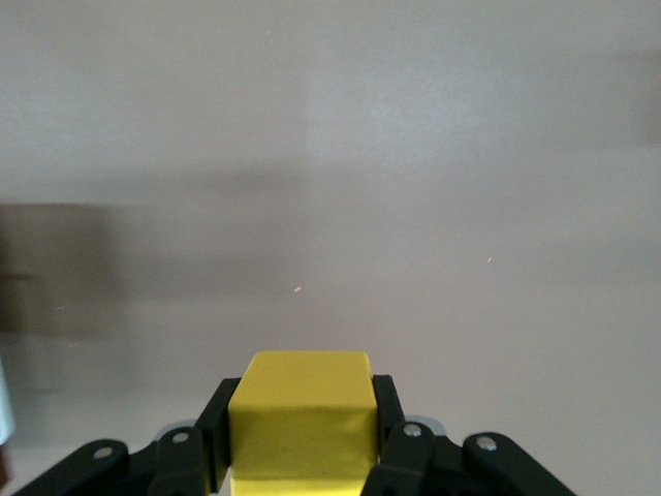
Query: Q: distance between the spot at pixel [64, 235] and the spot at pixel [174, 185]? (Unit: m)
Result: 0.159 meters
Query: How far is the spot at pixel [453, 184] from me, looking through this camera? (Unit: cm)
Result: 48.3 centimeters
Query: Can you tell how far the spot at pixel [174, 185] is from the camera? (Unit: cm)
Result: 48.5 centimeters
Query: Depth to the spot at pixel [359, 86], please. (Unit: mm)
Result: 456 millimeters
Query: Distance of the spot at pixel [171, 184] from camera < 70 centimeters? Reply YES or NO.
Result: YES
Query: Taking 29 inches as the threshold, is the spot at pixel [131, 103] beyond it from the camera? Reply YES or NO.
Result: NO
